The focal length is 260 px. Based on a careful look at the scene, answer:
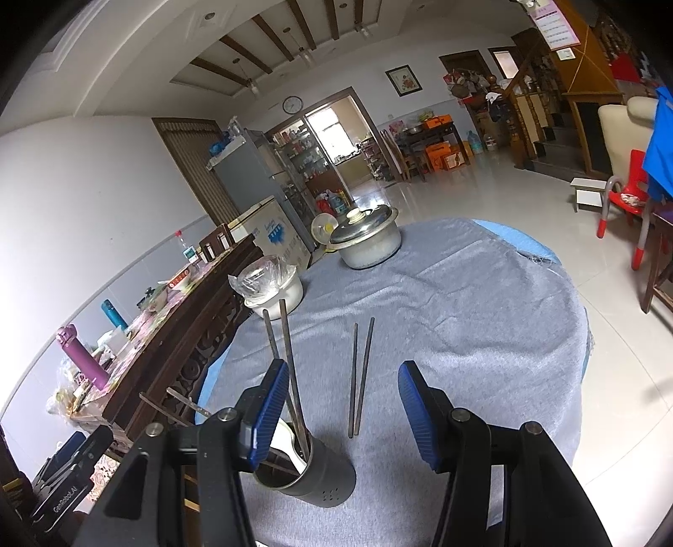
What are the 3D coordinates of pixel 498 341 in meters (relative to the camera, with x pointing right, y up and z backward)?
(0.219, -0.063, -0.309)

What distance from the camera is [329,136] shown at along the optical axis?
425.1 centimetres

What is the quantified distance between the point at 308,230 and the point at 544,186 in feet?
9.055

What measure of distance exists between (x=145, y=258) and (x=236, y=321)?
133.0 cm

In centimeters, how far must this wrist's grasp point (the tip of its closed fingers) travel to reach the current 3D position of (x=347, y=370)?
30.9

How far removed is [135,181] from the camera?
153.0 cm

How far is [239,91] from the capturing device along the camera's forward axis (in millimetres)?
2898

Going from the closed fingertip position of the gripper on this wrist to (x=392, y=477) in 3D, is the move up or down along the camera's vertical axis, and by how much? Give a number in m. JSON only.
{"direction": "down", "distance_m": 0.170}

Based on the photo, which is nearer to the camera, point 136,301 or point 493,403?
point 493,403

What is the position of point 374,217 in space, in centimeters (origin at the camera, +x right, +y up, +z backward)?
(8.6, 20.6, -64.4)

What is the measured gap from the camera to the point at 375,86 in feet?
11.211

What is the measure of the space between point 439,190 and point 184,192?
2.950m

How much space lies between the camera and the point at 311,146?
417.7 cm

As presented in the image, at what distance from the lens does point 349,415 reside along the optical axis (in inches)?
13.67

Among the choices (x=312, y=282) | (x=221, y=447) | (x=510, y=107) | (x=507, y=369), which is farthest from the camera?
(x=510, y=107)

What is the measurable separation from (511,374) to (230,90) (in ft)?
14.647

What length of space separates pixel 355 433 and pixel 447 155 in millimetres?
4358

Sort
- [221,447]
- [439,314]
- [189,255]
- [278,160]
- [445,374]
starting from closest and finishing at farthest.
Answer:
[221,447]
[445,374]
[439,314]
[189,255]
[278,160]

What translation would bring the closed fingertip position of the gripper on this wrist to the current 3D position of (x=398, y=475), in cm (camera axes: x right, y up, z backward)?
(6.5, -16.7, -11.0)

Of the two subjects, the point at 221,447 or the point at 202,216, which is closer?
the point at 221,447

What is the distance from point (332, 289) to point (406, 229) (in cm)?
31.2

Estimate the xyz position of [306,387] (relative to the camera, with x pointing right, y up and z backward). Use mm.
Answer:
(-62, -160, -438)

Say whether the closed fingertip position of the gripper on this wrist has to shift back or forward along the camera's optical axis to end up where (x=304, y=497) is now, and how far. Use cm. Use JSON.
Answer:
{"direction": "forward", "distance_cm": 7.8}

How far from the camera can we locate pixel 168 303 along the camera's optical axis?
0.862m

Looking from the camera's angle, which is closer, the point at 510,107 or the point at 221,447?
the point at 221,447

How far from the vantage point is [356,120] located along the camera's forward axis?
3.992 metres

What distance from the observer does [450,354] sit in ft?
1.103
